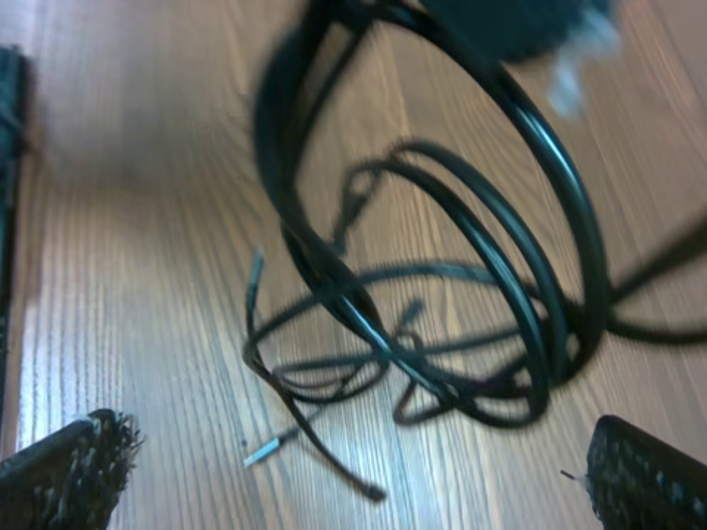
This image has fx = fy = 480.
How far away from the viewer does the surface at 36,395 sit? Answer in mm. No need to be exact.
367 millimetres.
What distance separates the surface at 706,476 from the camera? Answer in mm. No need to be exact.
67 millimetres.
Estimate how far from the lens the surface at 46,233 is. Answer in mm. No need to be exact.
413 millimetres.
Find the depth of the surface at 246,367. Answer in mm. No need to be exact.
392 millimetres.
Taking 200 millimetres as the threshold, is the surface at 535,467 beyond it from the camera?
Yes.
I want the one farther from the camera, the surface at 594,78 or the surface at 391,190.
The surface at 594,78.
